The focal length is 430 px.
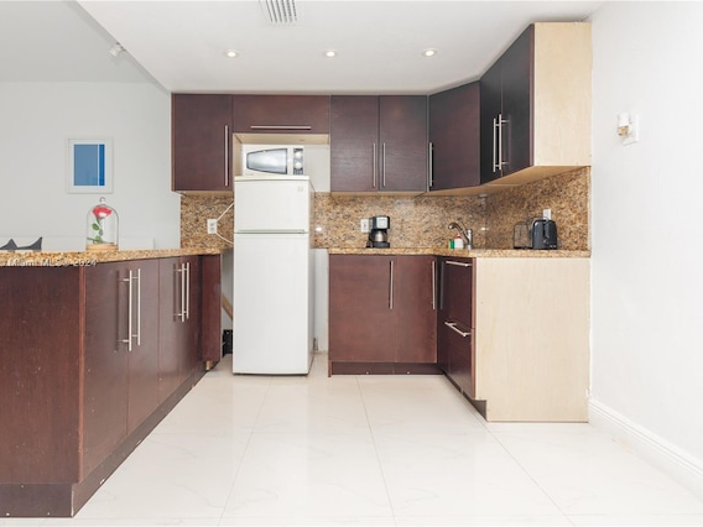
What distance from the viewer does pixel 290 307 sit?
2.97 m

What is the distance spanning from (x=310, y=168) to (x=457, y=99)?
1283 millimetres

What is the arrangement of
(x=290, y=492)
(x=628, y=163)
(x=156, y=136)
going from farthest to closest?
1. (x=156, y=136)
2. (x=628, y=163)
3. (x=290, y=492)

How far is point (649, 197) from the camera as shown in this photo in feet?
5.88

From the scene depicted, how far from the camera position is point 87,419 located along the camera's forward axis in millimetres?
1353

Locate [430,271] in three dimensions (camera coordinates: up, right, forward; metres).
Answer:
(-0.05, 0.53, 2.96)

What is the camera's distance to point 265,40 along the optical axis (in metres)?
2.41

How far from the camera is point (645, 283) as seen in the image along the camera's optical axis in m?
1.81

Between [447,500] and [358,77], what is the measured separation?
2.55m

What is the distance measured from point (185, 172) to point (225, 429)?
6.49ft

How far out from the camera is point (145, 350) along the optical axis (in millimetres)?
1866

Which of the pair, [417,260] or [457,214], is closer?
[417,260]

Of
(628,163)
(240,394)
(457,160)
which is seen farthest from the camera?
(457,160)

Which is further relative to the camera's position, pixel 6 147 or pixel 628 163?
pixel 6 147

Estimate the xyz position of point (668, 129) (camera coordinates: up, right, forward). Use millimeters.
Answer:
(511, 1204, 1686)

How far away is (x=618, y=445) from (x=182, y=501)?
1.81 metres

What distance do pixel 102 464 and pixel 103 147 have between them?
2.99m

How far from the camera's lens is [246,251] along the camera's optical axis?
2.95 m

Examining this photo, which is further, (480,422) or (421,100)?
(421,100)

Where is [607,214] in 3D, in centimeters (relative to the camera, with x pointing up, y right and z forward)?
(23, 120, 207)

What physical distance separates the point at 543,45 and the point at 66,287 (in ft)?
7.80

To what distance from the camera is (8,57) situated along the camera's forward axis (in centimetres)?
313

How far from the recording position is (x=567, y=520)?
4.49 feet
